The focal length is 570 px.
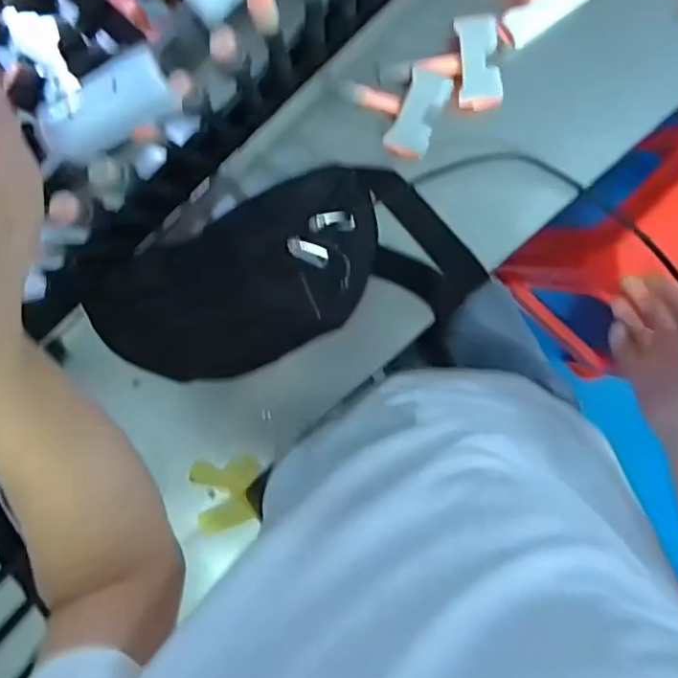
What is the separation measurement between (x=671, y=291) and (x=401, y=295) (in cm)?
21.8

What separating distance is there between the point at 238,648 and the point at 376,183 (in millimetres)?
375

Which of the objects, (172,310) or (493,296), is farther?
(493,296)

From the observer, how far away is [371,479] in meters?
0.448

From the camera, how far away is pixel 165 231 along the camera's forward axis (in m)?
0.525

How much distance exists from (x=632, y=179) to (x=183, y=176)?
0.702 meters

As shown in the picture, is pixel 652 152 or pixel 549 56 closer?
pixel 549 56

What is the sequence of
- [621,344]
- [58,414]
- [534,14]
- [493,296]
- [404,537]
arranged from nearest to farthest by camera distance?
[58,414]
[404,537]
[534,14]
[621,344]
[493,296]

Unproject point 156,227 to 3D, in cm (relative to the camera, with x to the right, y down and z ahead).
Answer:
(-17.7, -10.8, 51.9)

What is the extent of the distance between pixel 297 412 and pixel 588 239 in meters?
0.513

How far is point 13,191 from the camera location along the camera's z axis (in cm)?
24.1

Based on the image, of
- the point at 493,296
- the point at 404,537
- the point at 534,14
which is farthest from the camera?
the point at 493,296

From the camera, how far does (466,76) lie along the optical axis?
1.644ft

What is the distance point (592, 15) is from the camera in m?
0.537

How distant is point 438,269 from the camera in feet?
1.803

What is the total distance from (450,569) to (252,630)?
0.369ft

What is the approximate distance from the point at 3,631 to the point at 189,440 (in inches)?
8.70

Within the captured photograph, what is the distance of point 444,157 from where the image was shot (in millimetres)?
558

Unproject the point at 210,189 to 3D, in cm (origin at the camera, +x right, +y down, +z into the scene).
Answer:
(-12.7, -14.7, 52.9)

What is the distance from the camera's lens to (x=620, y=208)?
87.5cm

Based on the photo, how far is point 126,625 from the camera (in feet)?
1.147

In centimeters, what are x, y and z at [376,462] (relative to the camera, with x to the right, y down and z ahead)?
(2.5, 9.1, 47.0)

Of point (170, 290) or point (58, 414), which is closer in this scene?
point (58, 414)
